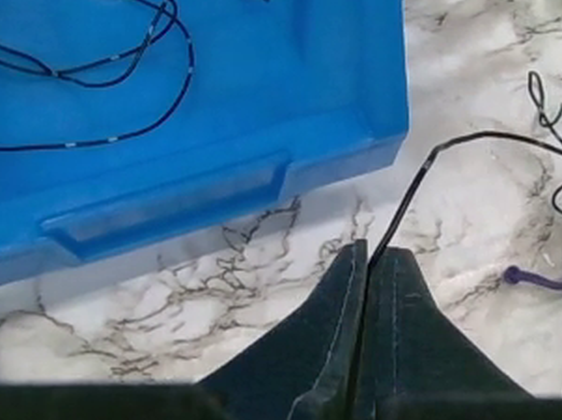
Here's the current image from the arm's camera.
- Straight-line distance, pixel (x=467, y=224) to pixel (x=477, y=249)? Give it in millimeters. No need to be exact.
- 10 millimeters.
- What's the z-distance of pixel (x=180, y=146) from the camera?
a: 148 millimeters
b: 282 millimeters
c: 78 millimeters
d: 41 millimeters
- b: 282 millimeters
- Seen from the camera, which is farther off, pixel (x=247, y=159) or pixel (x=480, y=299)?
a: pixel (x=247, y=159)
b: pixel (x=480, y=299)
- b: pixel (x=480, y=299)
